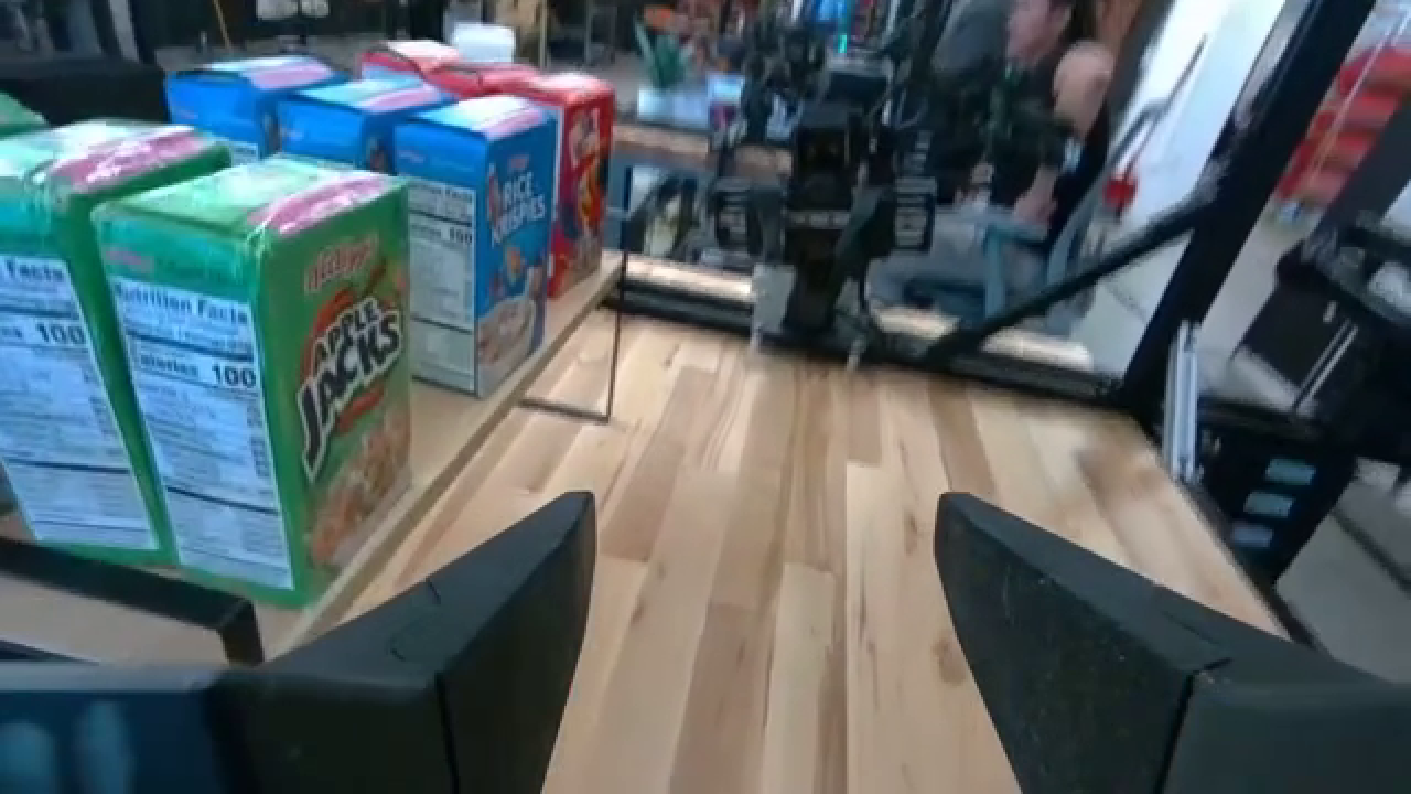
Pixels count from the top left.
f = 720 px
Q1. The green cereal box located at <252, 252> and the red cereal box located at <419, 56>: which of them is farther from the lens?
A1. My answer is the red cereal box.

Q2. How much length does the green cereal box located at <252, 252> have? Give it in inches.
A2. 4.9in end to end.

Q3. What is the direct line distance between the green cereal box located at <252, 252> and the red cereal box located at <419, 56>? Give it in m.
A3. Just about 0.309m.

